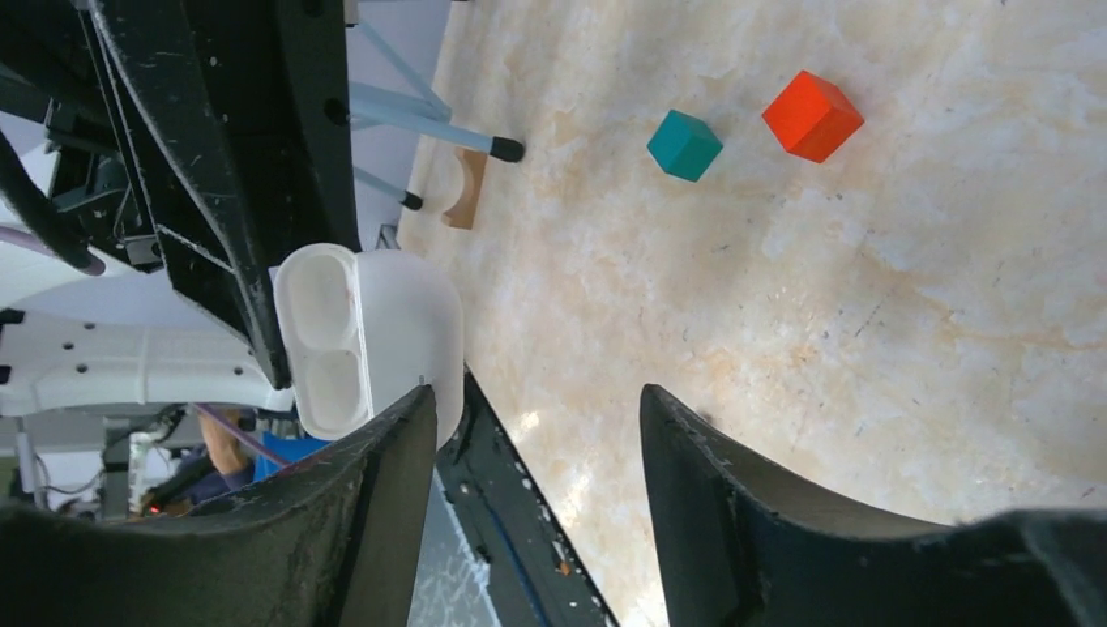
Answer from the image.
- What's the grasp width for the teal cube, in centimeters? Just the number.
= 3.4
